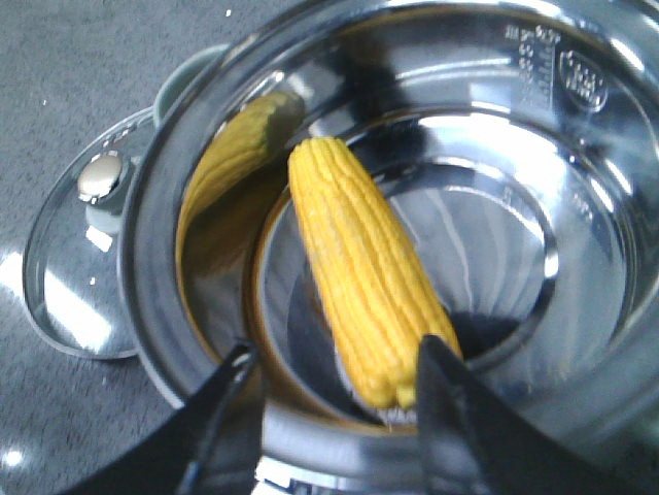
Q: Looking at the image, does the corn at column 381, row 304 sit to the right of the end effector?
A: yes
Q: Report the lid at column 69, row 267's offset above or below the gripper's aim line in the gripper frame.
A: down 0.089 meters
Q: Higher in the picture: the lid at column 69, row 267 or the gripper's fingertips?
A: the lid at column 69, row 267
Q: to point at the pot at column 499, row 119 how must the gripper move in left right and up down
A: right 0.089 meters, up 0.035 meters
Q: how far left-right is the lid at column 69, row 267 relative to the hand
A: left 0.200 meters
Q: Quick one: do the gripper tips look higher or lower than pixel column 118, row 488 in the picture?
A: higher
